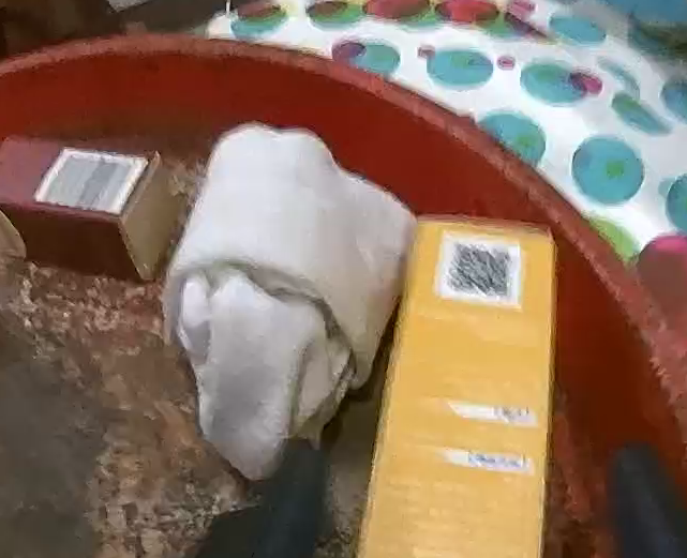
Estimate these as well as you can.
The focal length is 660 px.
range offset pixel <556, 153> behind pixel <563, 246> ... 5 cm
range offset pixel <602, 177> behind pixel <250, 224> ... 5 cm
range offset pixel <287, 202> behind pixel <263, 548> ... 7 cm
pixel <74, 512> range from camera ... 16 cm
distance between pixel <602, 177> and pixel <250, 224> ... 12 cm
